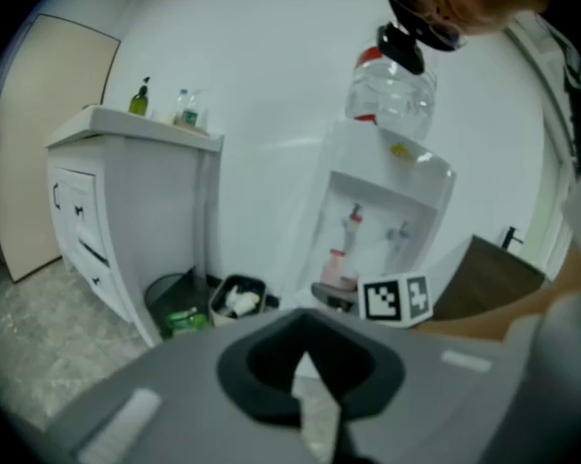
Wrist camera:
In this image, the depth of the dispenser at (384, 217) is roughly 29 centimeters.
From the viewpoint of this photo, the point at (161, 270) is 49 centimeters away.
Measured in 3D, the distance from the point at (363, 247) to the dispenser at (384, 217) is 8 centimeters.
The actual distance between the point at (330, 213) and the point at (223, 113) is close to 63 centimeters.
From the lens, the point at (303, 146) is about 54 centimeters away.
